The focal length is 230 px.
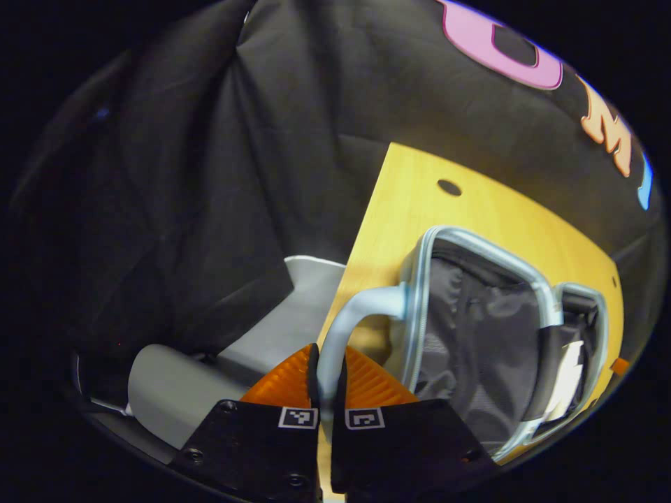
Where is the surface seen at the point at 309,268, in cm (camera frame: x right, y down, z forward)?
(-13.0, 9.6, 109.9)

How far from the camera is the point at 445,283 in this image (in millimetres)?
217

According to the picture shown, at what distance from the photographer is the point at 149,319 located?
445 millimetres

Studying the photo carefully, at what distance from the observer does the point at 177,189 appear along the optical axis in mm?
383

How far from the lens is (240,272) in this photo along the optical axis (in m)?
0.705

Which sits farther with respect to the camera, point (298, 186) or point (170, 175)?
point (298, 186)

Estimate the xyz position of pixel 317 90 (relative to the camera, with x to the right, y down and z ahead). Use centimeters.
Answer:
(-3.8, -42.2, 38.7)

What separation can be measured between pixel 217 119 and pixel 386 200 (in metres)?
0.411

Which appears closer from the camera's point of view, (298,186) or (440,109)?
(440,109)

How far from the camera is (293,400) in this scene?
7.3 cm

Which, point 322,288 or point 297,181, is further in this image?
point 322,288

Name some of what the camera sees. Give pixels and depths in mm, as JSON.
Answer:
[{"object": "grey cylinder", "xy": [172, 391], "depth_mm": 282}]

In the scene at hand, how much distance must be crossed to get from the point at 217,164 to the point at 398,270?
469 mm

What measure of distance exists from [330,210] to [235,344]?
767 millimetres

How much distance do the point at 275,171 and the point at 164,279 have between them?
0.465m

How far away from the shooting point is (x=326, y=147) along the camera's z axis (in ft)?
1.767

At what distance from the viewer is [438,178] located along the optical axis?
1.370 feet

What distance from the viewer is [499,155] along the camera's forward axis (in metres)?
0.389
